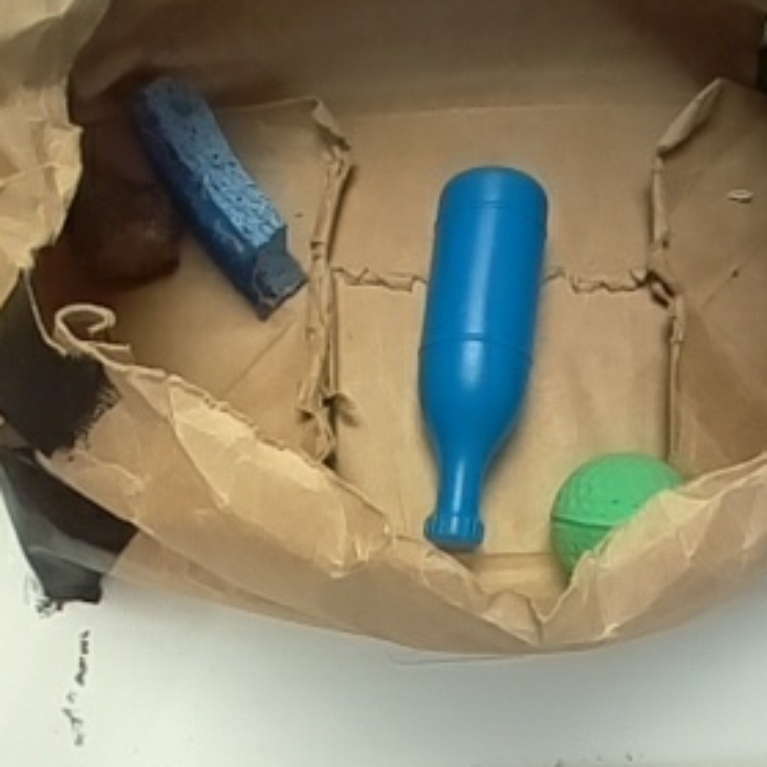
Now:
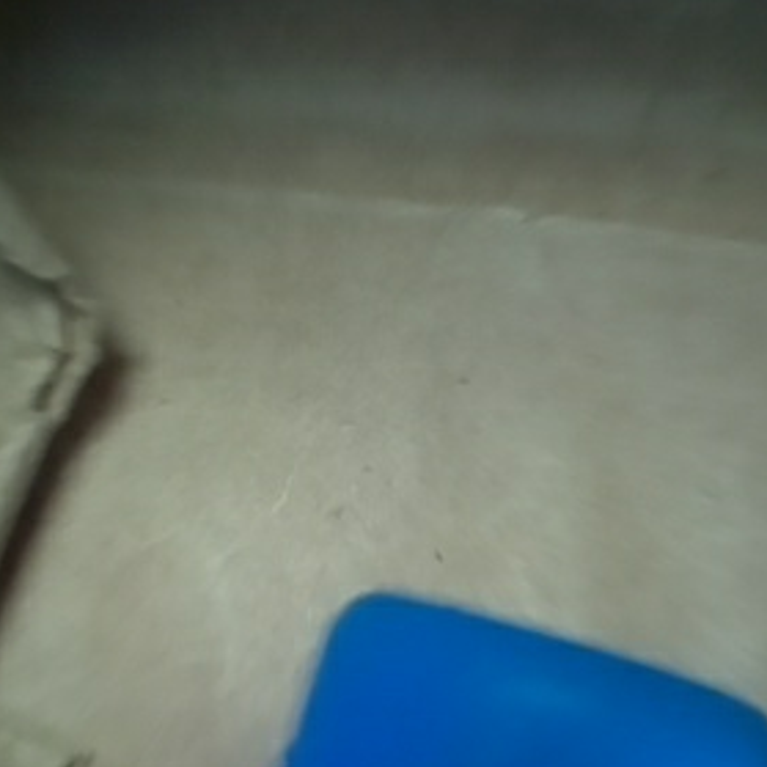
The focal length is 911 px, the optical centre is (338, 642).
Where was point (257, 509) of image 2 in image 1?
[401, 199]
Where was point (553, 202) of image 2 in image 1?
[468, 105]
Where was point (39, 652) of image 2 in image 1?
[348, 246]
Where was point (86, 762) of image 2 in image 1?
[368, 271]
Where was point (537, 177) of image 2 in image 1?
[462, 99]
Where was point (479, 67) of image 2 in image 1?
[440, 71]
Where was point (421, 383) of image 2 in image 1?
[441, 159]
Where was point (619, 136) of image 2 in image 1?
[483, 84]
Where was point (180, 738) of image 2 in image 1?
[393, 260]
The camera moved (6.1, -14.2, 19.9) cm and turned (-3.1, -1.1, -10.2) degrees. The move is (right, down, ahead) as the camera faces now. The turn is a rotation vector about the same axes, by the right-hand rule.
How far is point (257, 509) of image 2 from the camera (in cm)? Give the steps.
In image 1: (401, 199)
Lens distortion: too large to triangulate
Estimated depth ≈ 8.6 cm
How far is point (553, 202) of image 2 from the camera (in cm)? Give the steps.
In image 1: (468, 105)
Lens distortion: too large to triangulate
Estimated depth ≈ 8.7 cm
